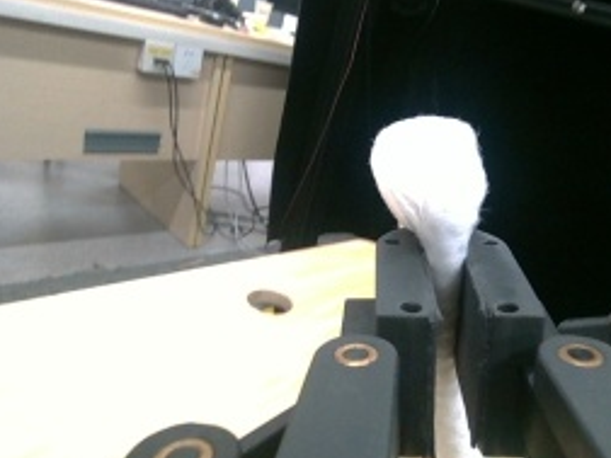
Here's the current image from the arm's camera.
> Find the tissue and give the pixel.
column 427, row 175
